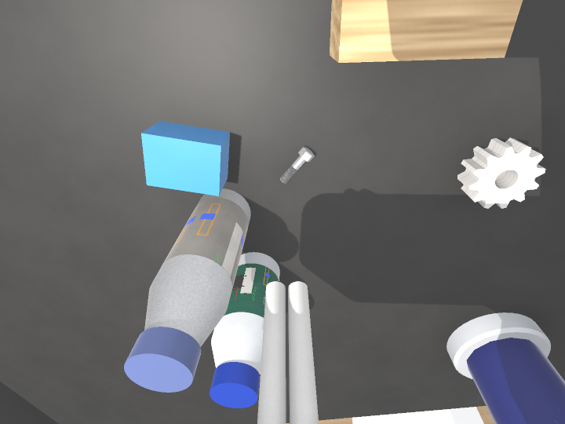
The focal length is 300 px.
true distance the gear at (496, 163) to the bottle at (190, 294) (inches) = 8.1
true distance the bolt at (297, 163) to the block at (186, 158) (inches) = 3.0
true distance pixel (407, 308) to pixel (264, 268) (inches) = 6.1
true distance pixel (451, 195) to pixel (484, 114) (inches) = 2.4
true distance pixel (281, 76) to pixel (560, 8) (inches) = 6.3
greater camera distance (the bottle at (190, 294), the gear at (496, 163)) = gear
